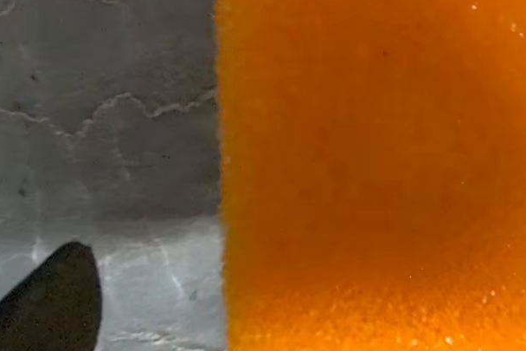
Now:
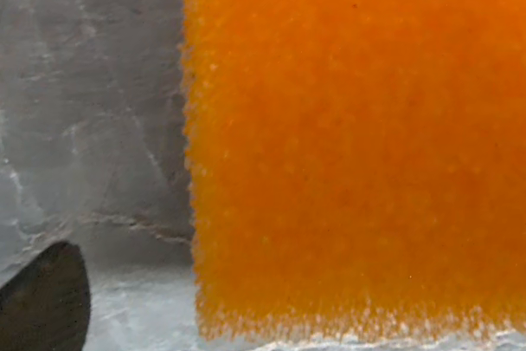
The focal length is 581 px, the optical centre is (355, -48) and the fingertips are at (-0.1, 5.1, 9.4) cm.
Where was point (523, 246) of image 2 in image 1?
[496, 347]
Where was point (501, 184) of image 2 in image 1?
[477, 298]
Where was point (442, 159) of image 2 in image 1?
[431, 281]
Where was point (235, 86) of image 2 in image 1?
[261, 233]
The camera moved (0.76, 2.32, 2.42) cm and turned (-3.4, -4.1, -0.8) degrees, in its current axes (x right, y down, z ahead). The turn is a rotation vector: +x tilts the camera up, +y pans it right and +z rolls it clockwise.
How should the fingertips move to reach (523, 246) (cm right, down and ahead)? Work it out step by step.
In image 1: (496, 347)
Lens distortion: small, but non-square pixels can throw off triangulation
Estimated depth: about 9.4 cm
Right of the camera: about 2.7 cm
Down from the camera: about 4.5 cm
From the fingertips = (right, down, depth) - fingertips = (2.7, 4.5, 9.4) - (-0.1, 5.1, 9.4) = (2.8, -0.6, 0.0) cm
Between the fingers? maybe
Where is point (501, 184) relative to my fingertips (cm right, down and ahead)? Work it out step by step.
In image 1: (477, 298)
Lens distortion: small, but non-square pixels can throw off triangulation
Estimated depth: about 9.2 cm
Right of the camera: about 2.3 cm
Down from the camera: about 3.4 cm
From the fingertips = (right, down, depth) - fingertips = (2.3, 3.4, 9.2) - (-0.1, 5.1, 9.4) = (2.4, -1.7, -0.2) cm
Between the fingers? maybe
